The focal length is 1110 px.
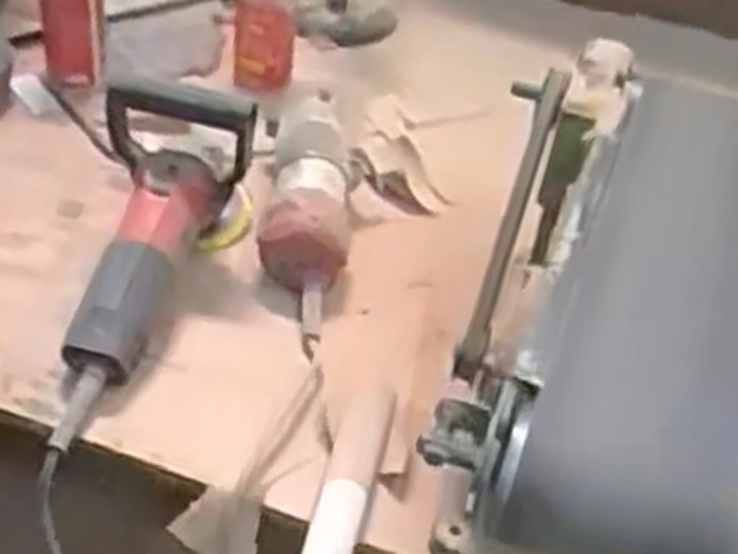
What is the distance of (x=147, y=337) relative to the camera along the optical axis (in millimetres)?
841

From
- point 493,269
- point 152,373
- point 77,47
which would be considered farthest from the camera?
point 77,47

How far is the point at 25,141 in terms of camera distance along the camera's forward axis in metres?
1.07

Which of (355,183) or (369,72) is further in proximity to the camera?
(369,72)

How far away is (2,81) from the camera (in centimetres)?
111.9

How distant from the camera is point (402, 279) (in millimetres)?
995

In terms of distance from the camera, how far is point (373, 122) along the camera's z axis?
46.48 inches

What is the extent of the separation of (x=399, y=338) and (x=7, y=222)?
1.191ft

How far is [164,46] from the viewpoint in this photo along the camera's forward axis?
1.22 metres

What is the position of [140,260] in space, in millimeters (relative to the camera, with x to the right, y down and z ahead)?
(-180, -13, 864)

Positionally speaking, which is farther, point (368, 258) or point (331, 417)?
point (368, 258)

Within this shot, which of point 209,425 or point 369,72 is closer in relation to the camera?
point 209,425

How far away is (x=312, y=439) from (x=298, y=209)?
194 mm

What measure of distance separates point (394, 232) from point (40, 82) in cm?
40.6

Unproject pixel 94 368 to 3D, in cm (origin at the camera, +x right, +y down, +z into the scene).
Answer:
(-20.5, 6.9, 82.1)

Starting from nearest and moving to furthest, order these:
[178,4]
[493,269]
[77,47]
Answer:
[493,269] < [77,47] < [178,4]

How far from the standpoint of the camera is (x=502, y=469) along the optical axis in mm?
510

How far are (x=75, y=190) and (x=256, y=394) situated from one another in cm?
29.6

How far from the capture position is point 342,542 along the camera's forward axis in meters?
0.74

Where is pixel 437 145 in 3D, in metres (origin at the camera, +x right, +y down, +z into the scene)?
(0.070, -0.134, 1.140)

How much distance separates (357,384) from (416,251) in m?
0.19

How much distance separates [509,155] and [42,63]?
1.637 ft

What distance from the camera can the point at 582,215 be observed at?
62.4 centimetres
